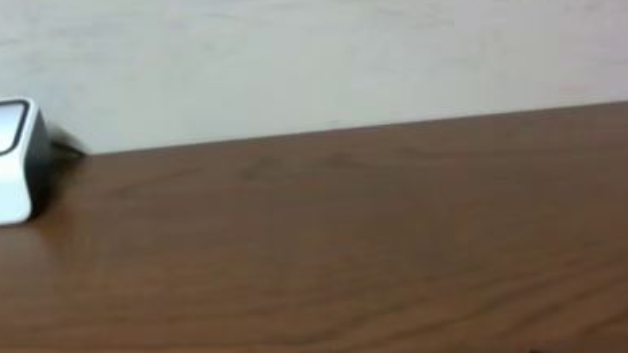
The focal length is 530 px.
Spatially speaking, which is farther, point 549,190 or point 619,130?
point 619,130

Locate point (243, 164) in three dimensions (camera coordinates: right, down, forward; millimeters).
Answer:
(-72, -12, 528)

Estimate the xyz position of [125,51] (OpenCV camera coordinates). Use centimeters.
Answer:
(-19.3, -12.9, 52.7)

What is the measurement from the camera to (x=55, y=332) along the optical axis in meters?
0.324

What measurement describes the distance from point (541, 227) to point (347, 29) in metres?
0.268

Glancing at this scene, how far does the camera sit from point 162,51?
532mm

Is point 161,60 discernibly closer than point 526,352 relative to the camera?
No

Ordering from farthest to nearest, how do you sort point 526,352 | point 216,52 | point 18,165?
point 216,52 → point 18,165 → point 526,352

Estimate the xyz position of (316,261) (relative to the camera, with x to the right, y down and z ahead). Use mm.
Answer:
(1, 62, 385)

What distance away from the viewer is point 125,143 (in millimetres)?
572

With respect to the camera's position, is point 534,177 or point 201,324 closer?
point 201,324

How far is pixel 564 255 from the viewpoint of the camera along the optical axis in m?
0.382

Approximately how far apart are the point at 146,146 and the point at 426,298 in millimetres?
366

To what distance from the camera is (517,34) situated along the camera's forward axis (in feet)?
1.899

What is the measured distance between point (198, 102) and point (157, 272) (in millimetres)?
238

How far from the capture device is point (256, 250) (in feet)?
1.311

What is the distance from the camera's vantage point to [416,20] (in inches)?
21.92

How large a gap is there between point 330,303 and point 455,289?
82 millimetres

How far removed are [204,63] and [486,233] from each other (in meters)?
0.320

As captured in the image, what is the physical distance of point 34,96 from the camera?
1.750 ft

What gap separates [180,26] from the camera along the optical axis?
0.524 meters

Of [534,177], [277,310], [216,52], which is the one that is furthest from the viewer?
[216,52]

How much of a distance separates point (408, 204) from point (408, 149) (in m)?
0.106
